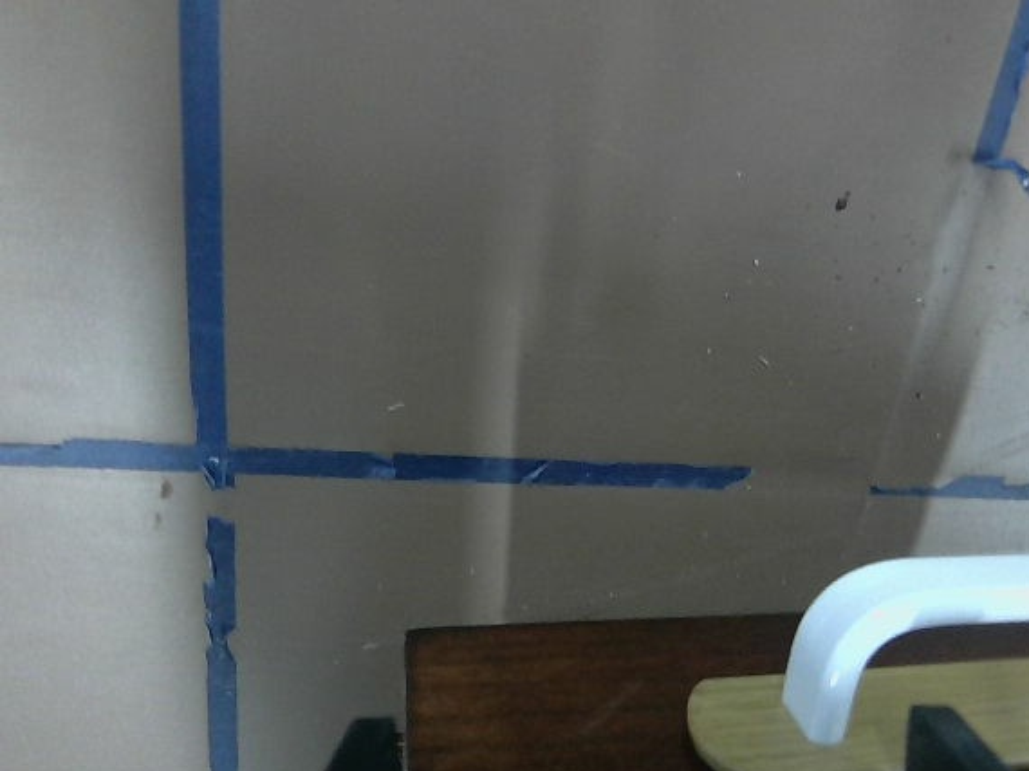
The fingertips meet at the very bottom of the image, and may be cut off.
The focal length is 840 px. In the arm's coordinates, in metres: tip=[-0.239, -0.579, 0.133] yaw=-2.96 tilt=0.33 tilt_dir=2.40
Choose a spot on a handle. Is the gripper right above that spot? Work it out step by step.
Handle: at (903, 616)
Where the gripper would land: (605, 632)
Offset right in the picture: about 0.054 m
Offset up in the picture: about 0.016 m
Picture right, in the arm's axes = (cos(yaw), sin(yaw)) = (cos(-2.96), sin(-2.96)) = (-0.984, -0.181)
Picture up, in the arm's axes = (-sin(yaw), cos(yaw)) = (0.181, -0.984)
Move = offset right * picture right + offset up * picture up = 0.054 * (-0.984, -0.181) + 0.016 * (0.181, -0.984) = (-0.050, -0.026) m
Target = tip + move = (-0.239, -0.579) + (-0.050, -0.026) = (-0.289, -0.605) m
Distance to move = sqrt((-0.050)^2 + (-0.026)^2) = 0.056 m
Lined up (within 0.02 m)? 0.056 >= 0.02, so no
